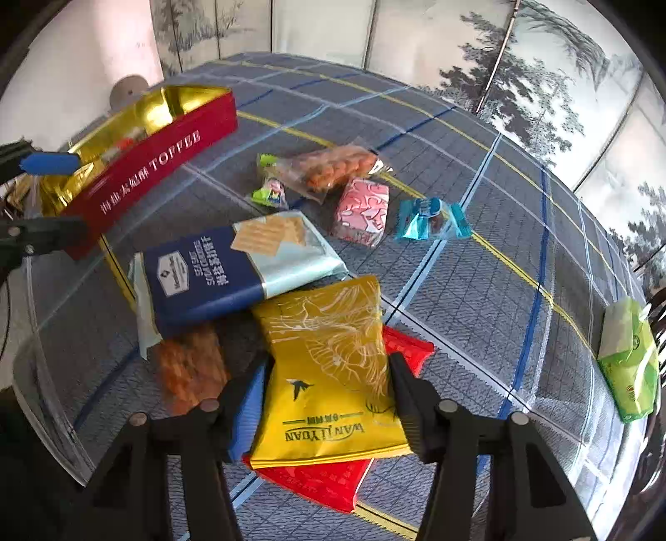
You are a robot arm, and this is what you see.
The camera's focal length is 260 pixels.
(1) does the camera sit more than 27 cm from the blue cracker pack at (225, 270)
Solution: no
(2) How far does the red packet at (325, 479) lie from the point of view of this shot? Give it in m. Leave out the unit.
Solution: 0.097
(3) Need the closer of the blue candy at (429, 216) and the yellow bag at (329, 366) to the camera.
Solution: yellow bag
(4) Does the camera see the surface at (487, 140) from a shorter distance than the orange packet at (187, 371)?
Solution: no
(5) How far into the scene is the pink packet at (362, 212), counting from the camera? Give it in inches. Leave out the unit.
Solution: 6.2
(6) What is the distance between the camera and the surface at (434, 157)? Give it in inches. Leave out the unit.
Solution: 9.6
